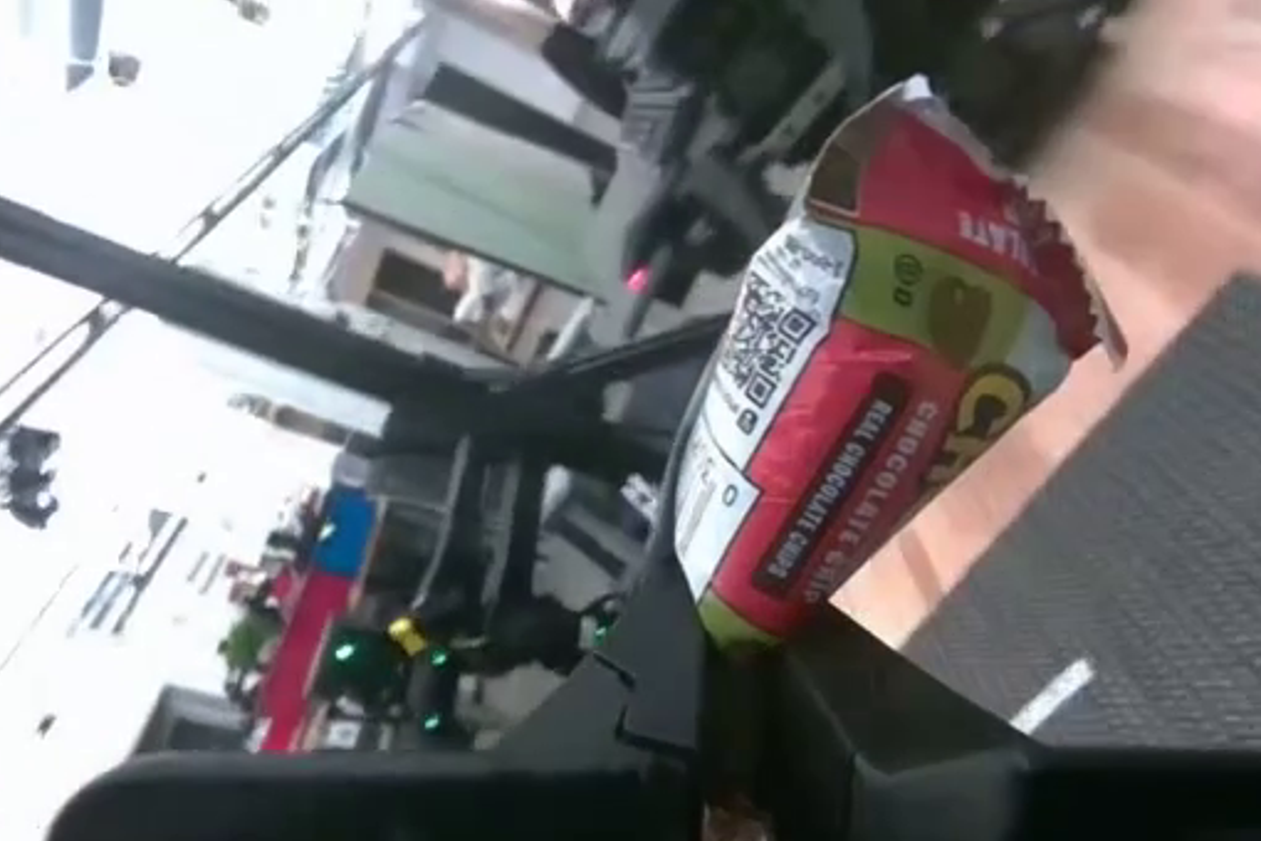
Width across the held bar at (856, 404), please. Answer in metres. 0.028 metres
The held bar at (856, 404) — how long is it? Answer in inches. 1.8 inches
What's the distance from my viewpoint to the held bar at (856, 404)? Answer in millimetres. 75 millimetres
